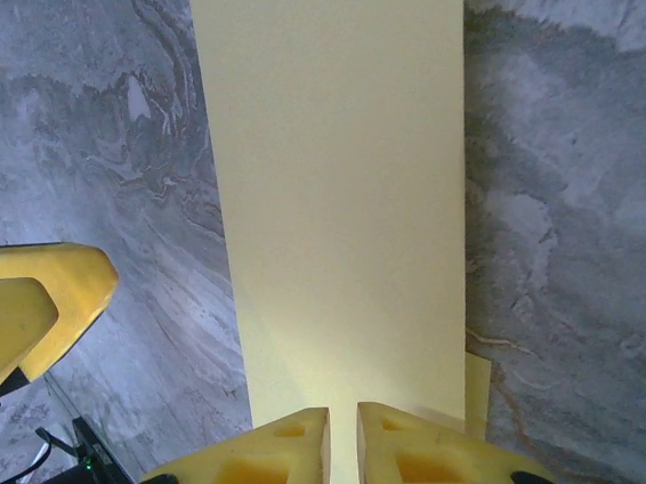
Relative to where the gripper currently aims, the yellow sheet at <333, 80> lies 0.2 centimeters left and 6.5 centimeters up.
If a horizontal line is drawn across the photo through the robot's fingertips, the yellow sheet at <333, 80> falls above it.
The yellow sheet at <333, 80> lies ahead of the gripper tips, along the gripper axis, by 3.8 centimeters.
